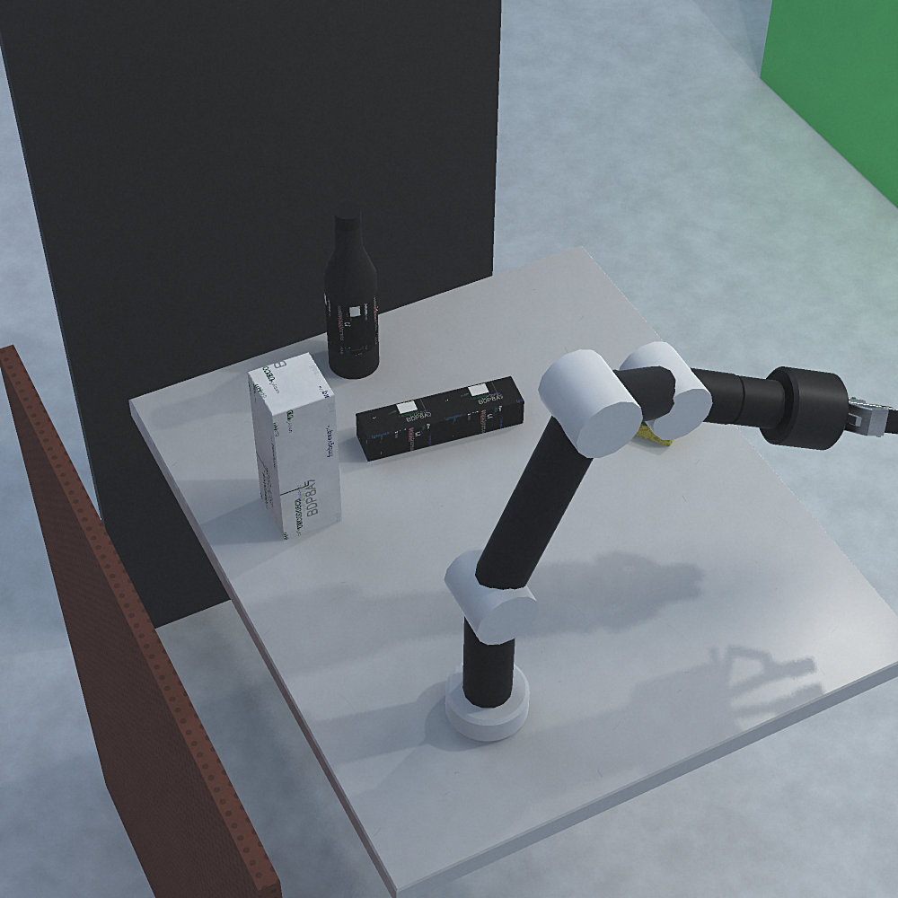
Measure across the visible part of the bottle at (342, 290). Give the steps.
Real size ~ 5.9 cm
Opposite edges: (324, 292), (376, 289)
Size in pixels = sqrt((376 - 324)**2 + (292 - 289)**2) = 52 px
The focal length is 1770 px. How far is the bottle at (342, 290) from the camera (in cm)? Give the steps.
Distance = focal length * real size / size in pixels = 1770 * 5.9 / 52 = 200.8 cm
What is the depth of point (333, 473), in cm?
187.2
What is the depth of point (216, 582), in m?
2.763
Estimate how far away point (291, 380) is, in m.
1.801
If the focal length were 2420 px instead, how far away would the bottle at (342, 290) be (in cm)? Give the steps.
Distance = focal length * real size / size in pixels = 2420 * 5.9 / 52 = 274.6 cm
